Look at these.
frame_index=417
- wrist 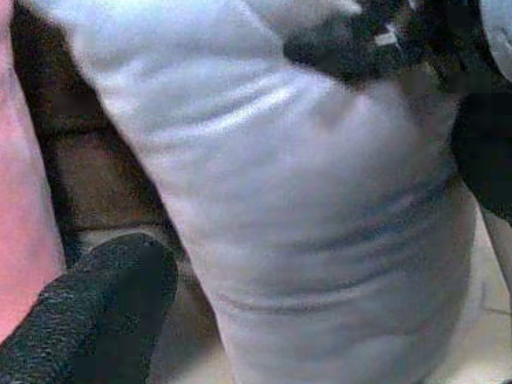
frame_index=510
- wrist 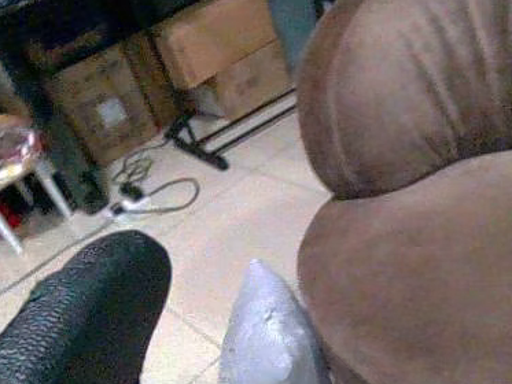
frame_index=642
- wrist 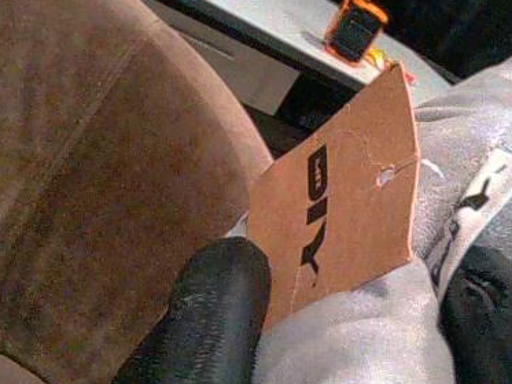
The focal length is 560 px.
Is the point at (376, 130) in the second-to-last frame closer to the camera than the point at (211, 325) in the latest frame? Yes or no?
no
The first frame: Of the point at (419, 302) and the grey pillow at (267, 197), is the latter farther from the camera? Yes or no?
no
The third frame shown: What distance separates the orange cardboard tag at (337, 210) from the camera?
10.3cm
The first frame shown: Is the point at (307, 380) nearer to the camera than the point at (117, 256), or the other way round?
the point at (117, 256)
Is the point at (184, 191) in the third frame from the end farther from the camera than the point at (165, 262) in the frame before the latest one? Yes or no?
yes
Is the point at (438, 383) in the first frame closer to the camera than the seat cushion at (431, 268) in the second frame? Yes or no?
yes
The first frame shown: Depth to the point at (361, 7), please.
26.9cm
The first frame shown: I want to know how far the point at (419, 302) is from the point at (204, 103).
22.1cm
